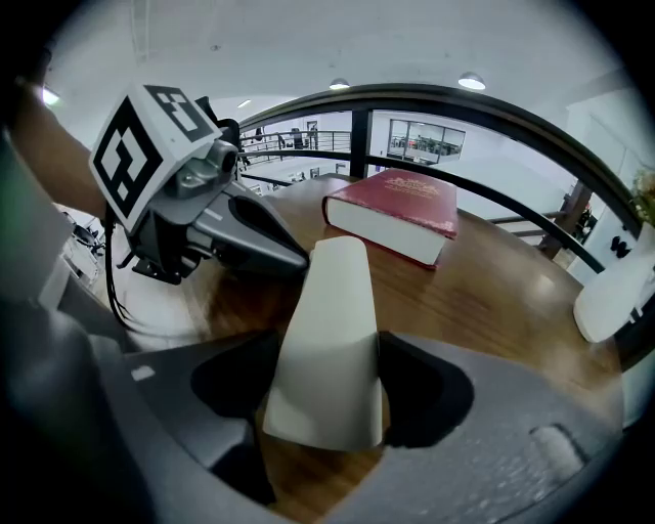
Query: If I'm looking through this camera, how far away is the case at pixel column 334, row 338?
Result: About 8.7 centimetres
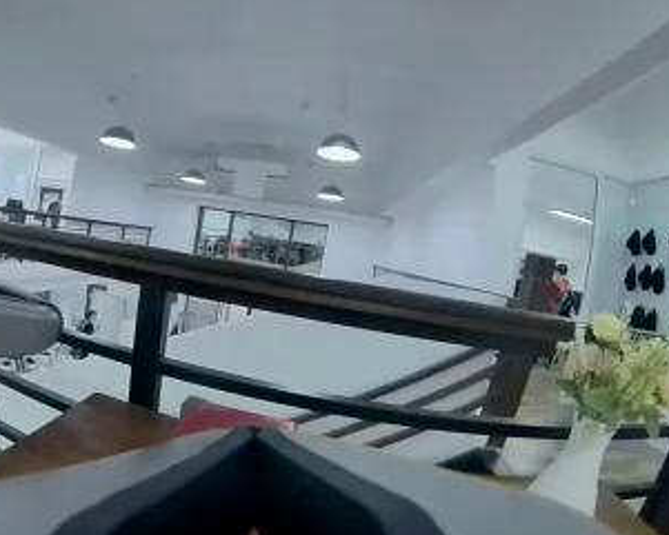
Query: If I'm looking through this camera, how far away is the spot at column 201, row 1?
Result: About 256.5 centimetres
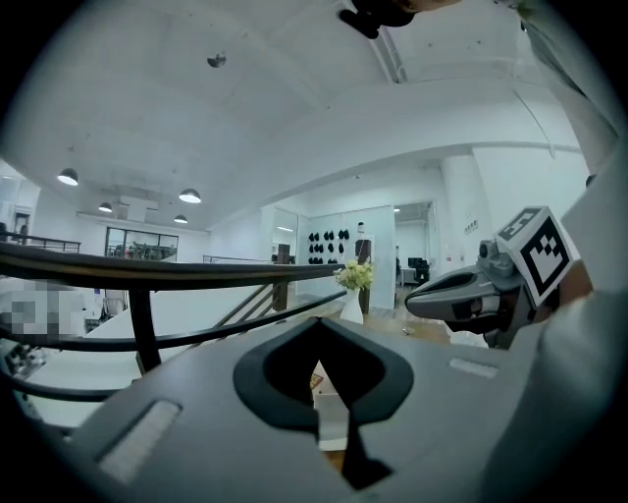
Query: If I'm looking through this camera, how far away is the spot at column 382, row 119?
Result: About 135.6 centimetres
